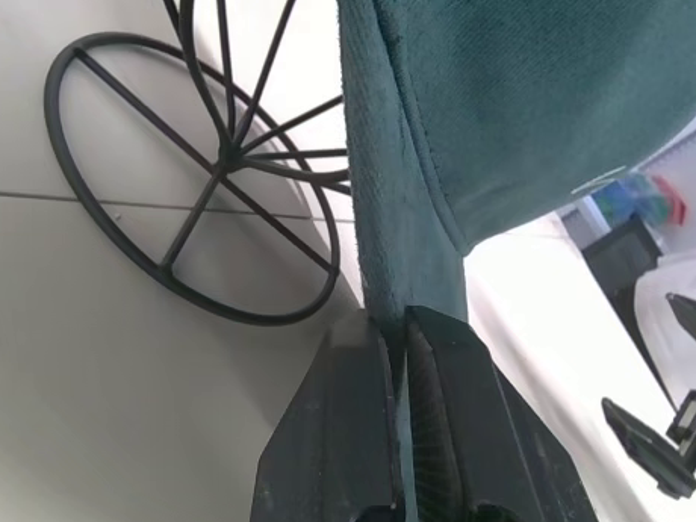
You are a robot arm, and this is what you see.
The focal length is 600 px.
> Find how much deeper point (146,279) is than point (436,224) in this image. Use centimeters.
2.9 cm
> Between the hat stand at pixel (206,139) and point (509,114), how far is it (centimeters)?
13.7 cm
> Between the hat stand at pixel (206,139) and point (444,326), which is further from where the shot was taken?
The hat stand at pixel (206,139)
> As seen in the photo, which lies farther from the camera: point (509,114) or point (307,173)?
Point (307,173)
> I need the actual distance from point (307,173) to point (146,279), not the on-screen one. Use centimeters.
11.5 cm
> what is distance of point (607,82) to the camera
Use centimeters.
13.3 cm
